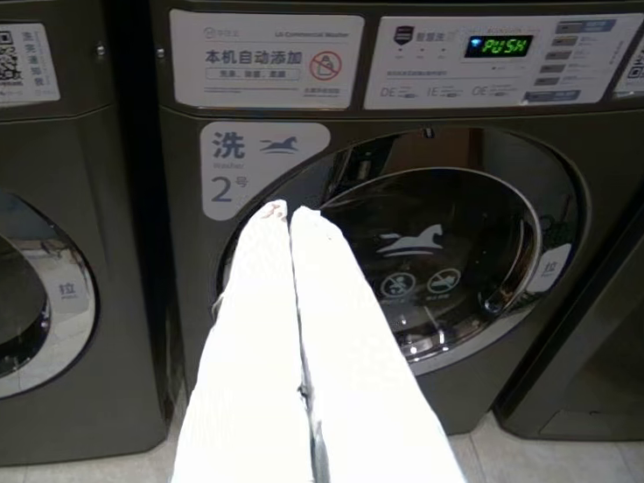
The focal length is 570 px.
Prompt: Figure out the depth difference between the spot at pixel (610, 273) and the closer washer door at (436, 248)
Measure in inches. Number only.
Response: 5.3

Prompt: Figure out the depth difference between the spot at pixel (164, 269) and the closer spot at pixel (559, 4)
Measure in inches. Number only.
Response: 11.5

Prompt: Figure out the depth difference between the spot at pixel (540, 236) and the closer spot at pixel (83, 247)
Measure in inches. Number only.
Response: 5.7

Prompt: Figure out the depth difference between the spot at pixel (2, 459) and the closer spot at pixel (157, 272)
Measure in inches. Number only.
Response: 8.7

